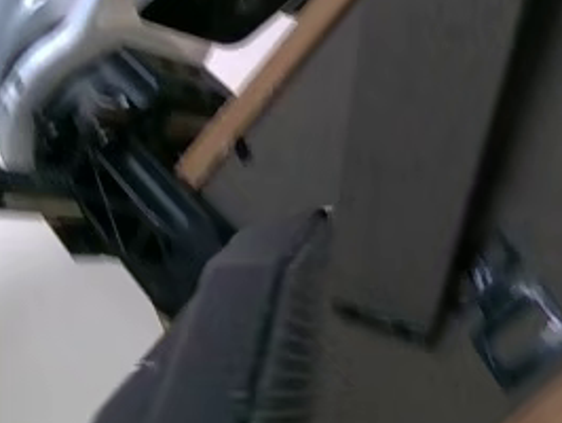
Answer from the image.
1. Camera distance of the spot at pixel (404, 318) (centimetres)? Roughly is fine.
roughly 17 centimetres
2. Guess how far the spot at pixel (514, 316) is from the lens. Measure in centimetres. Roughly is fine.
roughly 16 centimetres
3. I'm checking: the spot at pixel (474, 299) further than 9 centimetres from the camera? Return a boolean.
true
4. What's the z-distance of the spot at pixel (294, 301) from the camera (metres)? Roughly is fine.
roughly 0.08 metres
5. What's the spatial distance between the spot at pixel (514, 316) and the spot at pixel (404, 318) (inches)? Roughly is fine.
roughly 1 inch
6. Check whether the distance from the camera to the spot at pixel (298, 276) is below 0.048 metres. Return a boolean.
false
